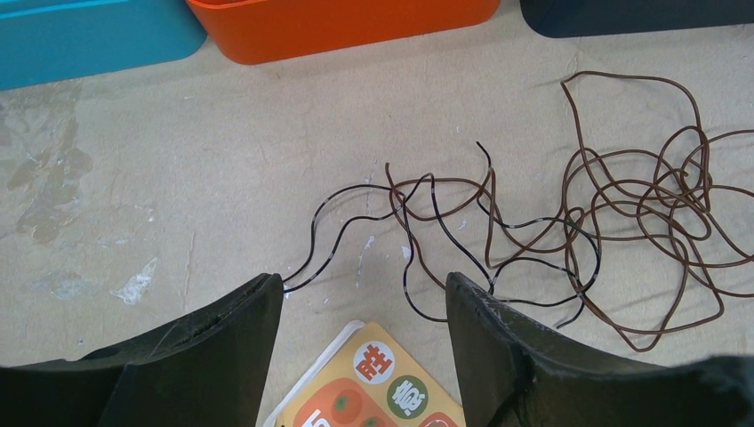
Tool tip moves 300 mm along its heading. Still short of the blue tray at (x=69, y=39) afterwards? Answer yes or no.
no
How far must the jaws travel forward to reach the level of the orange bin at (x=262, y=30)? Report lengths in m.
About 0.134 m.
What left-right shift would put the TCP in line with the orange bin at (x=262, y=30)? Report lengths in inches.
It's 2.3 in left.
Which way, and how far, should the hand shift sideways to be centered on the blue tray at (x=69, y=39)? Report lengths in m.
My estimate is 0.160 m left.
